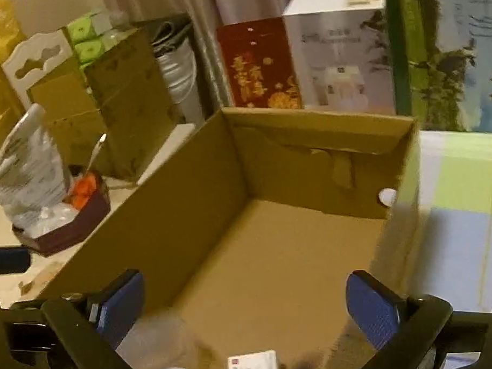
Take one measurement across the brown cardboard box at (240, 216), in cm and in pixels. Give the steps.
Real size ≈ 24.0 cm
Endpoints: (211, 348), (265, 109)
Apparent size = √((265 − 211)² + (348 − 109)²) = 245 px
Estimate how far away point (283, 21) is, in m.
0.497
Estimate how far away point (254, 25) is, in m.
0.536
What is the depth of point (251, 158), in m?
0.458
